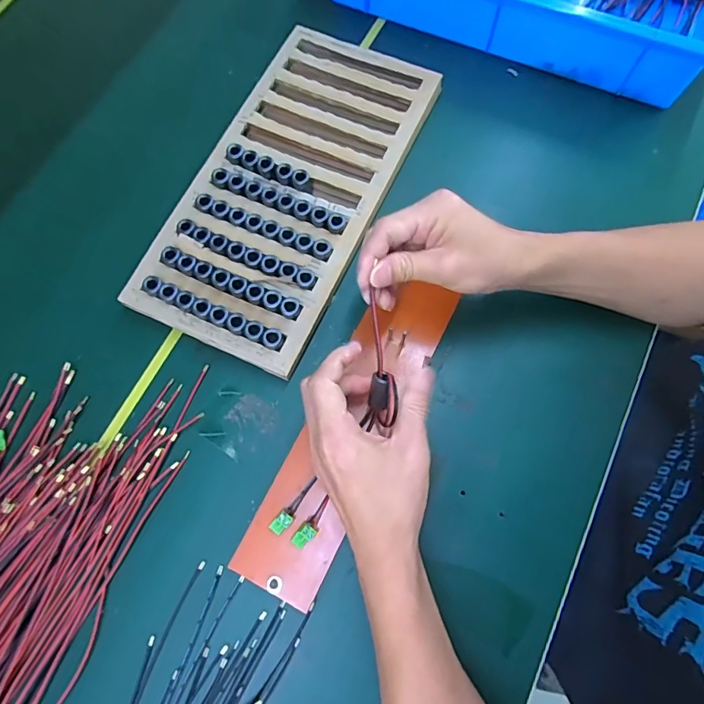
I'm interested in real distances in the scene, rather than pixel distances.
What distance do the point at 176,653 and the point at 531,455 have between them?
32.8 cm

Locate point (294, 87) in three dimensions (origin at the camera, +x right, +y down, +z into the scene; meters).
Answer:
(-0.060, -0.277, 0.474)

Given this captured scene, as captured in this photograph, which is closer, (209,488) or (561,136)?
(209,488)

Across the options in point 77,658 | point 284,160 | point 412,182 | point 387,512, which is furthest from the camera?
point 412,182

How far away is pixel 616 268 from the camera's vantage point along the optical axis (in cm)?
35.6

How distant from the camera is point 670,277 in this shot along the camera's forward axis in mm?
359

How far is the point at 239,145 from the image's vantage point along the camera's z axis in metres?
0.444

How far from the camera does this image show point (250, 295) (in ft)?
1.328

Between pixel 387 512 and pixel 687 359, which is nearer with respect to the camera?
pixel 387 512

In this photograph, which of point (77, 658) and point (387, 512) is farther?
point (77, 658)

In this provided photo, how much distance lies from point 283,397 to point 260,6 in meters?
0.553

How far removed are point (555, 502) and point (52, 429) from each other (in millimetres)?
439

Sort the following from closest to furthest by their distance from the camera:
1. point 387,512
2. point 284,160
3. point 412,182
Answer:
1. point 387,512
2. point 284,160
3. point 412,182

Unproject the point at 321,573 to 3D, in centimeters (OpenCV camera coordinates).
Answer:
(-2.4, 17.5, 35.8)

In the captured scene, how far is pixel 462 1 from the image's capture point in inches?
18.18

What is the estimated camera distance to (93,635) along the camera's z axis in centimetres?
35.3

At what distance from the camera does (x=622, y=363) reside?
0.409 meters

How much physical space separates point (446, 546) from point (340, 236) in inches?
11.31

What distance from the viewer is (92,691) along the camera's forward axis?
343 millimetres

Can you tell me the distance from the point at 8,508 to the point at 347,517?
0.282 meters

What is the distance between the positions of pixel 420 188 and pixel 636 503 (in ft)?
1.271

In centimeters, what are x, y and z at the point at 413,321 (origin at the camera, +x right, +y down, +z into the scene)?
(5.6, -2.8, 41.5)

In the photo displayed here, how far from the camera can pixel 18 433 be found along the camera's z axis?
0.400 metres
